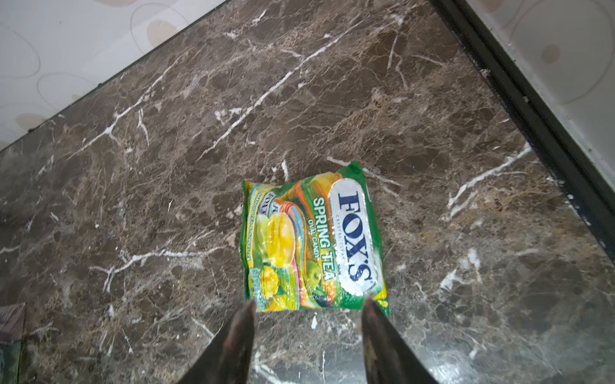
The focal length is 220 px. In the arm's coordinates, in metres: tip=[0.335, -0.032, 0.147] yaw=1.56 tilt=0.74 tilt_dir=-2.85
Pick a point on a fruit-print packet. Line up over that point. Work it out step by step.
Fruit-print packet: pixel (310, 244)
Going straight down, the gripper lands at: (339, 279)
Error right in the picture: about -0.026 m
Error up in the picture: about 0.029 m
Picture right, in the arm's axes = (cos(yaw), sin(yaw)) = (cos(1.56), sin(1.56)) = (0.011, 1.000)
Picture up, in the arm's axes = (-sin(yaw), cos(yaw)) = (-1.000, 0.011)
Move = error right * picture right + error up * picture up = -0.026 * (0.011, 1.000) + 0.029 * (-1.000, 0.011) = (-0.029, -0.026) m
Target = tip + move = (0.335, -0.032) + (-0.029, -0.026) = (0.306, -0.058) m
Length of the move = sqrt((-0.029)^2 + (-0.026)^2) = 0.039 m
Lined up before moving (within 0.02 m)? 0.039 >= 0.02, so no
